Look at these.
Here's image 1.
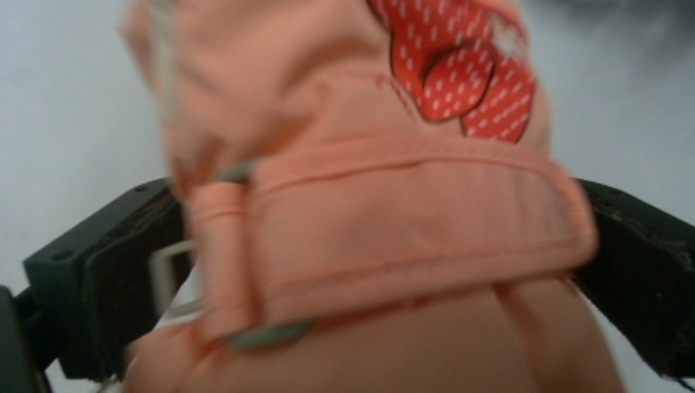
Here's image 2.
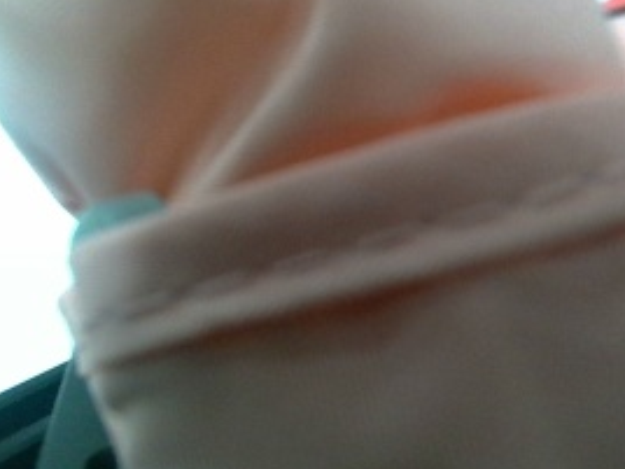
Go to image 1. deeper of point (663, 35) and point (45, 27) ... point (663, 35)
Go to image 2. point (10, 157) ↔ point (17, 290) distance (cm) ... 5.8
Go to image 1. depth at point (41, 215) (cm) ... 13.3
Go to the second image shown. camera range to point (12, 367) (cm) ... 20.1
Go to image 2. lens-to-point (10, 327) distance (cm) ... 20.5
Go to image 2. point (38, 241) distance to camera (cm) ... 21.3
